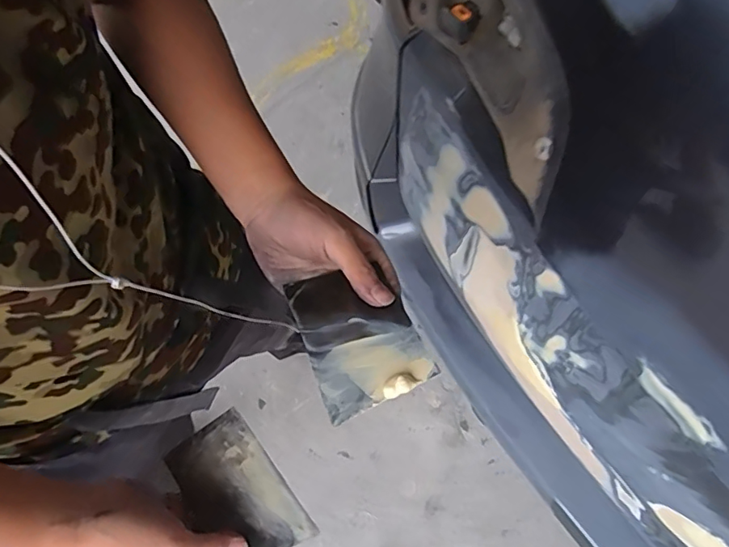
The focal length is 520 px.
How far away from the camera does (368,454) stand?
125.3cm

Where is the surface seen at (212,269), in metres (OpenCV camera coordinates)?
(-0.152, -0.004, 0.525)

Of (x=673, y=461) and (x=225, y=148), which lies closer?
(x=225, y=148)

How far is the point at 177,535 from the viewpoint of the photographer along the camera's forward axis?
0.39 m

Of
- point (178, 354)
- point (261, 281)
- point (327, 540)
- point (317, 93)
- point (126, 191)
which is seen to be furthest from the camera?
point (317, 93)

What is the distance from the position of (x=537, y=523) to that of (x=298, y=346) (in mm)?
669

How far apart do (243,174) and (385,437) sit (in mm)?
996

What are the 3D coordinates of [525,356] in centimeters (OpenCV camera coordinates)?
(19.1, 9.8, 62.2)

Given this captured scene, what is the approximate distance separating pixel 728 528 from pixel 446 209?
0.43m

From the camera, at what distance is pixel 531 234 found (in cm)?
48.0

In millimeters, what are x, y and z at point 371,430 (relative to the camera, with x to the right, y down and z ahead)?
(17, 377, 1263)

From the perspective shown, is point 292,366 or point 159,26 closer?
point 159,26

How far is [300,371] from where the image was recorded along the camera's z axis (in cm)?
130.9

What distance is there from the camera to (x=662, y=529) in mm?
574

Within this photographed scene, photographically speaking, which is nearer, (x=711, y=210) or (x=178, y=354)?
(x=711, y=210)

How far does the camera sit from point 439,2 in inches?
19.89

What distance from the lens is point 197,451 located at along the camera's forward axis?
1.540 ft

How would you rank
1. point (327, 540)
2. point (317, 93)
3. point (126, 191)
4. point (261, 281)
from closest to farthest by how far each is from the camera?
point (126, 191)
point (261, 281)
point (327, 540)
point (317, 93)

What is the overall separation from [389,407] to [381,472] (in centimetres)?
15.2

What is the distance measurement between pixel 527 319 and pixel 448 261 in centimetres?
15.4

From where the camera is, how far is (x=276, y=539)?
0.43 metres

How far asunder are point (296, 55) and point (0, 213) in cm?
157.2

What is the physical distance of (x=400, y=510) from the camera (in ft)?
4.02
